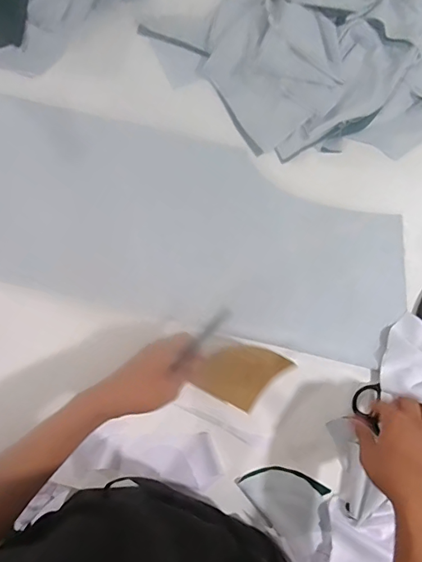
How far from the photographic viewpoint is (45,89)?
2.573 ft

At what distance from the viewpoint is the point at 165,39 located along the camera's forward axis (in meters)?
0.780

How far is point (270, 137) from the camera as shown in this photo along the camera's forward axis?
28.03 inches

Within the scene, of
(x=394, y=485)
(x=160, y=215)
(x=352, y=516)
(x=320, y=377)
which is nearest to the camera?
(x=394, y=485)

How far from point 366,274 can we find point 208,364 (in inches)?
11.12

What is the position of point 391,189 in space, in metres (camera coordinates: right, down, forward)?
(0.276, -0.138, 0.690)

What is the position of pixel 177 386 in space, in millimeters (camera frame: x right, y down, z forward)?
(-36, 118, 489)

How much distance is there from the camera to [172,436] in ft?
1.880

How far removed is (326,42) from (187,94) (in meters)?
0.222

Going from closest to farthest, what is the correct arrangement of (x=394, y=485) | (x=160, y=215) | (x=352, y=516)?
(x=394, y=485)
(x=352, y=516)
(x=160, y=215)

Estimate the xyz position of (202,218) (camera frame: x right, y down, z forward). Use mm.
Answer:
(-12, -93, 704)

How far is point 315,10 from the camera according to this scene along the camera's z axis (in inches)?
27.40

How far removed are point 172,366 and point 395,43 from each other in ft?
1.961

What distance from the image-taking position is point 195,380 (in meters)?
0.521

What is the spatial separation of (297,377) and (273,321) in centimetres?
9.0

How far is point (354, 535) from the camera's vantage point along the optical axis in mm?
514

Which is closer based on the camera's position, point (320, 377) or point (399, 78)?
point (320, 377)

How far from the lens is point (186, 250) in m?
0.690

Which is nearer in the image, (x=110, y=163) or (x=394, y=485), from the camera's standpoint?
(x=394, y=485)

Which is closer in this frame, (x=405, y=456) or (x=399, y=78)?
(x=405, y=456)

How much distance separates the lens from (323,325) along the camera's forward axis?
62.8 cm

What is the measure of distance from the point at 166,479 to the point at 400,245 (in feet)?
1.536

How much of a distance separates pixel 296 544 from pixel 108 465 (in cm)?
25.5
